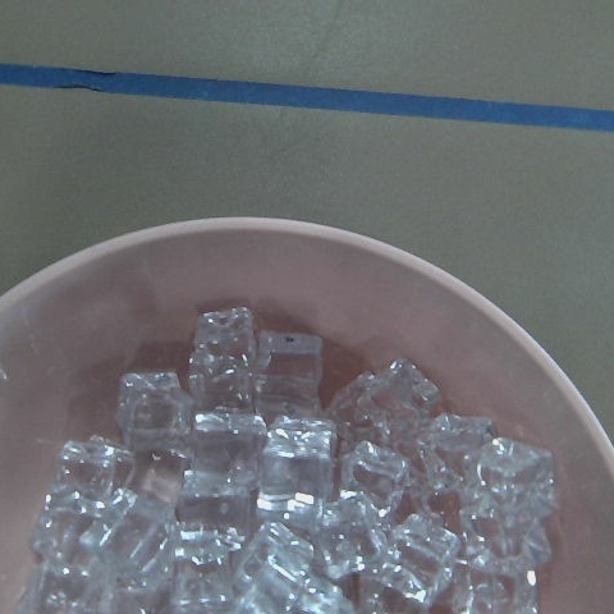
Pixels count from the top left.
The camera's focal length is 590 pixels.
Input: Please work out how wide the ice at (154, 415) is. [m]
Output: I'd put it at 0.027 metres.
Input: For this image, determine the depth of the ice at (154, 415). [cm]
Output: 21.0 centimetres or so.
